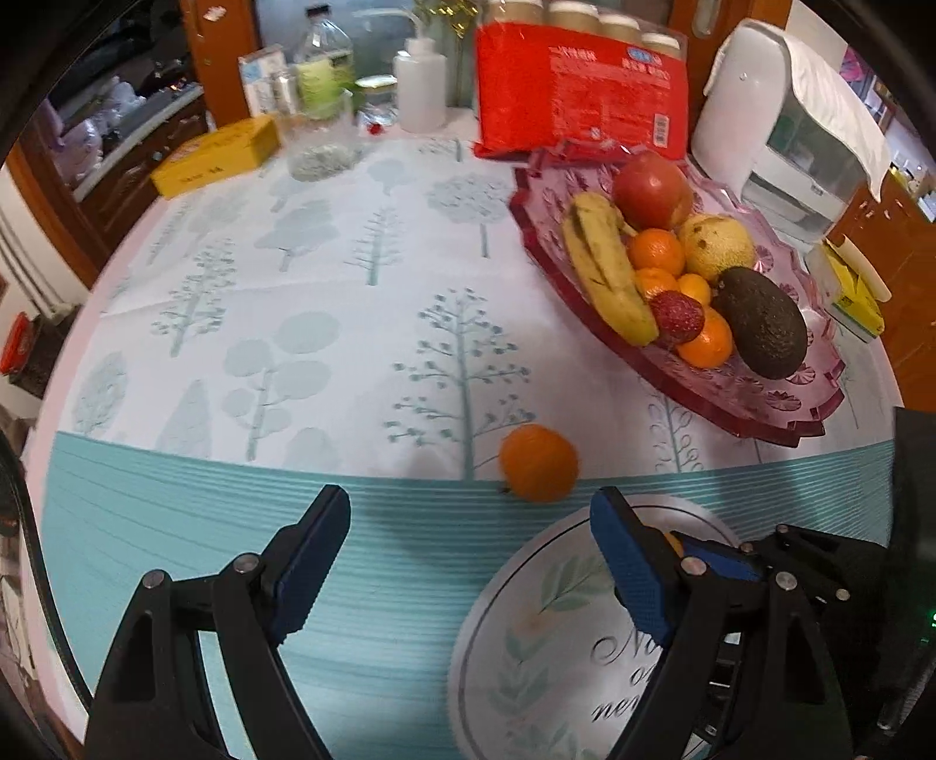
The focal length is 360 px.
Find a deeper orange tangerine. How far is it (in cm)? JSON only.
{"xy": [539, 462], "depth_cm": 15.3}
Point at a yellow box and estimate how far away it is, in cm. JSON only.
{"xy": [217, 155], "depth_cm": 29.3}
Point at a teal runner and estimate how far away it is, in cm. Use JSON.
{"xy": [176, 527], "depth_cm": 15.9}
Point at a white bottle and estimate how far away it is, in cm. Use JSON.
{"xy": [419, 88], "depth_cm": 30.3}
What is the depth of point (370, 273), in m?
0.244
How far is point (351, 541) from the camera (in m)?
0.167
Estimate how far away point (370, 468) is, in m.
0.185
